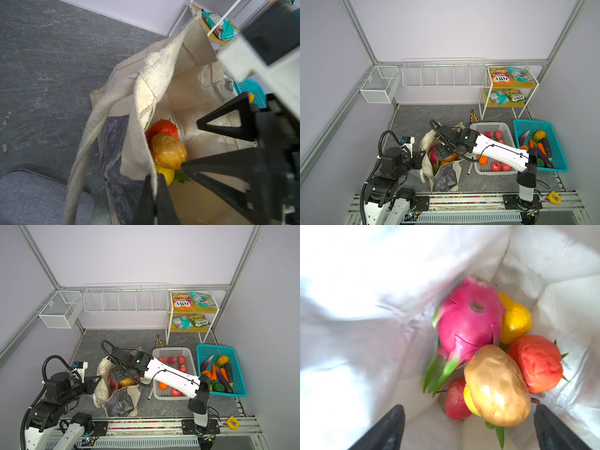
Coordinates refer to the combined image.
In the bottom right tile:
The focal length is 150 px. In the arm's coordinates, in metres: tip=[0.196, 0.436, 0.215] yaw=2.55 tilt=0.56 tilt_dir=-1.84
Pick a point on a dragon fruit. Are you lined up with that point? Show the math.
Dragon fruit: at (468, 319)
Where the gripper would land: (479, 383)
Error right in the image: about -0.013 m
Error up in the image: about 0.062 m
Image right, in the arm's axes = (cos(yaw), sin(yaw)) = (cos(2.55), sin(2.55)) = (-0.830, 0.558)
Image up, in the arm's axes = (-sin(yaw), cos(yaw)) = (-0.558, -0.830)
Move = error right * image right + error up * image up = -0.013 * (-0.830, 0.558) + 0.062 * (-0.558, -0.830) = (-0.024, -0.059) m
Goal = tip + move = (0.196, 0.436) + (-0.024, -0.059) = (0.172, 0.377) m
Length of the move = sqrt((-0.024)^2 + (-0.059)^2) = 0.064 m
Lined up (within 0.02 m)? 0.064 >= 0.02, so no
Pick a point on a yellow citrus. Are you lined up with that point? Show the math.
Yellow citrus: at (515, 319)
Where the gripper would land: (479, 383)
Error right in the image: about 0.044 m
Error up in the image: about 0.067 m
Image right, in the arm's axes = (cos(yaw), sin(yaw)) = (cos(2.55), sin(2.55)) = (-0.830, 0.558)
Image up, in the arm's axes = (-sin(yaw), cos(yaw)) = (-0.558, -0.830)
Move = error right * image right + error up * image up = 0.044 * (-0.830, 0.558) + 0.067 * (-0.558, -0.830) = (-0.074, -0.031) m
Goal = tip + move = (0.196, 0.436) + (-0.074, -0.031) = (0.122, 0.405) m
Length of the move = sqrt((-0.074)^2 + (-0.031)^2) = 0.080 m
Lined up (within 0.02 m)? 0.080 >= 0.02, so no
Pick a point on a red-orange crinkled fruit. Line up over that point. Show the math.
Red-orange crinkled fruit: at (537, 362)
Where the gripper would land: (479, 383)
Error right in the image: about 0.064 m
Error up in the image: about 0.015 m
Image right, in the arm's axes = (cos(yaw), sin(yaw)) = (cos(2.55), sin(2.55)) = (-0.830, 0.558)
Image up, in the arm's axes = (-sin(yaw), cos(yaw)) = (-0.558, -0.830)
Move = error right * image right + error up * image up = 0.064 * (-0.830, 0.558) + 0.015 * (-0.558, -0.830) = (-0.061, 0.023) m
Goal = tip + move = (0.196, 0.436) + (-0.061, 0.023) = (0.135, 0.459) m
Length of the move = sqrt((-0.061)^2 + 0.023^2) = 0.065 m
Lined up before the move (within 0.02 m)? 0.065 >= 0.02, so no
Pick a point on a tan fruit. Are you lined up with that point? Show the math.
Tan fruit: at (496, 386)
Where the gripper would land: (479, 383)
Error right in the image: about 0.018 m
Error up in the image: about -0.001 m
Image right, in the arm's axes = (cos(yaw), sin(yaw)) = (cos(2.55), sin(2.55)) = (-0.830, 0.558)
Image up, in the arm's axes = (-sin(yaw), cos(yaw)) = (-0.558, -0.830)
Move = error right * image right + error up * image up = 0.018 * (-0.830, 0.558) + (-0.001) * (-0.558, -0.830) = (-0.014, 0.011) m
Goal = tip + move = (0.196, 0.436) + (-0.014, 0.011) = (0.182, 0.447) m
Length of the move = sqrt((-0.014)^2 + 0.011^2) = 0.018 m
Lined up (within 0.02 m)? 0.018 < 0.02, so yes
